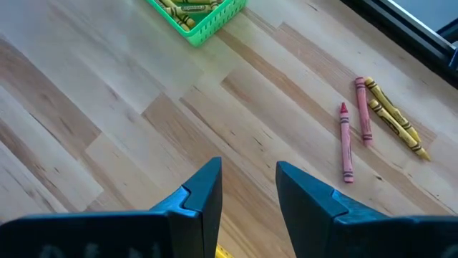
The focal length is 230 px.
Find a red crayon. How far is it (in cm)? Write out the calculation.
Location: (344, 112)
Edges: (342, 102), (348, 182)
Span in pixels = √((348 − 342)² + (182 − 102)²) = 80 px
Actual span ≈ 9.1 cm
Depth = focal length × actual span ÷ span in pixels = 230 × 9.1 ÷ 80 = 26.2 cm
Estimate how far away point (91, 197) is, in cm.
26.1
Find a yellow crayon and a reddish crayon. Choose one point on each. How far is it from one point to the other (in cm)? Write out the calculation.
Yellow crayon: at (381, 111), depth ≈ 26.5 cm
Reddish crayon: at (365, 120), depth ≈ 26.4 cm
Offset across the image ≈ 2.2 cm
Depth offset = 26.5 − 26.4 = 0.1 cm
Distance = √(offset across the image² + depth offset²) = √(2.2² + 0.1²) = 2.2 cm
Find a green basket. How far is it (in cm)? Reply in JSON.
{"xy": [209, 22], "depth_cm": 24.5}
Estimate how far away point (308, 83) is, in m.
0.278
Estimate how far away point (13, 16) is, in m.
0.294
